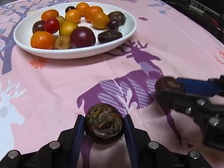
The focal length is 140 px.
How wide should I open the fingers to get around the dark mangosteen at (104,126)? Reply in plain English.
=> Around 1.3 inches, I'd say.
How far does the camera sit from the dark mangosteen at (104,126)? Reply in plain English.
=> 4.2 inches from the camera.
